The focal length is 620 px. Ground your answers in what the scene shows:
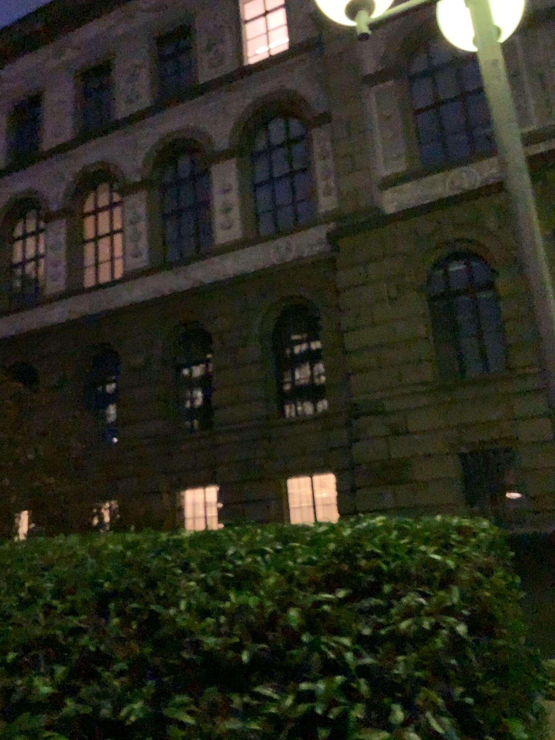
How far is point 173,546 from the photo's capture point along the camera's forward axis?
8.05ft

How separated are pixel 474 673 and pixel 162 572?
1073 mm

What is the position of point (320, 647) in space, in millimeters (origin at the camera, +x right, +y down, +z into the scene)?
(112, 716, 1558)

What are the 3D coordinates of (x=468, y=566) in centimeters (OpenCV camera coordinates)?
(61, 65, 198)

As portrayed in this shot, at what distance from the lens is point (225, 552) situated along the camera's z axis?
2287 mm

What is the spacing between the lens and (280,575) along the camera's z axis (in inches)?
79.2

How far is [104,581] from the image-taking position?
2184mm

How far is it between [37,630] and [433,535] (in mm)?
1385

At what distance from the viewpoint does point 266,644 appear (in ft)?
5.70

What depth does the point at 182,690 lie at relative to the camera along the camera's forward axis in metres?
1.65

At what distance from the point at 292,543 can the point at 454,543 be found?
57 centimetres

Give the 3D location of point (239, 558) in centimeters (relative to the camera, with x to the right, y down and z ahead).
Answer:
(-13, 70, 221)

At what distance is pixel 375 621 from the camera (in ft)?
5.56

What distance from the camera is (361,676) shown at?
154 cm

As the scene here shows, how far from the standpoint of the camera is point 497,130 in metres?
2.84
